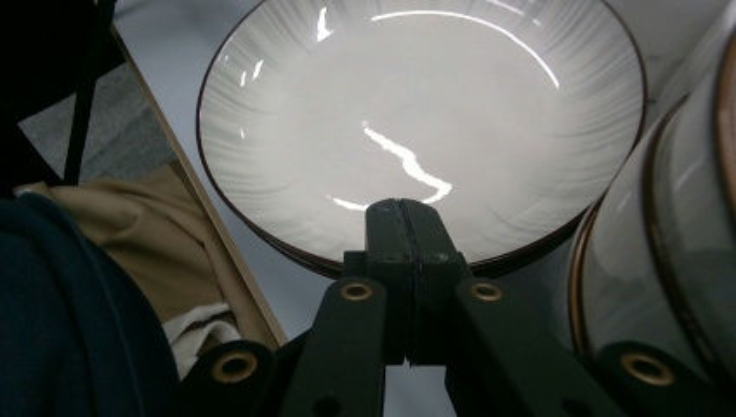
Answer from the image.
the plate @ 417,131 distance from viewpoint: 19cm
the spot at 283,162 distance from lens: 18cm
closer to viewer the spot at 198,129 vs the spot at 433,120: the spot at 198,129
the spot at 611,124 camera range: 15cm
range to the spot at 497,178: 17cm
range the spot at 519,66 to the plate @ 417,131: 6cm
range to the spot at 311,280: 17cm
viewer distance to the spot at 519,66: 19cm
